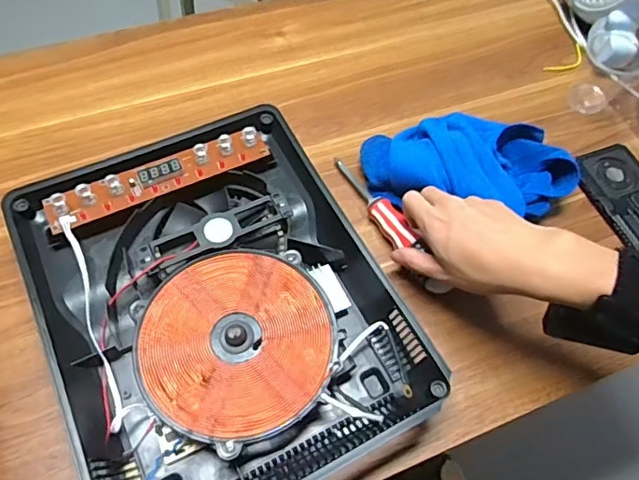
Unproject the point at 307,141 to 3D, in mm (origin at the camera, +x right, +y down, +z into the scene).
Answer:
(-14, -111, 584)

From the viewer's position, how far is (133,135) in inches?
22.88

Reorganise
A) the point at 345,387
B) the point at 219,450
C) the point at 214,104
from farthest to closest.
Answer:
1. the point at 214,104
2. the point at 345,387
3. the point at 219,450

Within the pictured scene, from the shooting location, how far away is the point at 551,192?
54.6 centimetres

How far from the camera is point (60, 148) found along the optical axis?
57.1 centimetres

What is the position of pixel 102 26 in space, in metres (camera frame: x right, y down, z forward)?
(-1.005, -0.985, 2.395)

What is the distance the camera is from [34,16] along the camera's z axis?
2.311 m

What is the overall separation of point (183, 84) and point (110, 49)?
108mm

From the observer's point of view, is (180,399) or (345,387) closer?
(180,399)

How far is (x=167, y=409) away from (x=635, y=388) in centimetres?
130.2

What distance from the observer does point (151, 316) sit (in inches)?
16.50

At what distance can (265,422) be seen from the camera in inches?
15.09

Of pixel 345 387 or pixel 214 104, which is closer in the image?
pixel 345 387

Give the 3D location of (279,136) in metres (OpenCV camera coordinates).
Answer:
(-0.042, -0.107, 0.536)

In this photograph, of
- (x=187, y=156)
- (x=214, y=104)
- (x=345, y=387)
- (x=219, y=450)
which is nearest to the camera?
(x=219, y=450)

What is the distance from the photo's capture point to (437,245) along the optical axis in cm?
43.5

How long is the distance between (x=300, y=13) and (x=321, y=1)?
0.041m

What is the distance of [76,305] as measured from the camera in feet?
1.470

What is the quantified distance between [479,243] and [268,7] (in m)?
0.476

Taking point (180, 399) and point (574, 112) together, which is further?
point (574, 112)

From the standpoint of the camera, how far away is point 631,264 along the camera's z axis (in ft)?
1.197

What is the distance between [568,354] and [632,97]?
1.191ft

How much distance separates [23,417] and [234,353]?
184mm
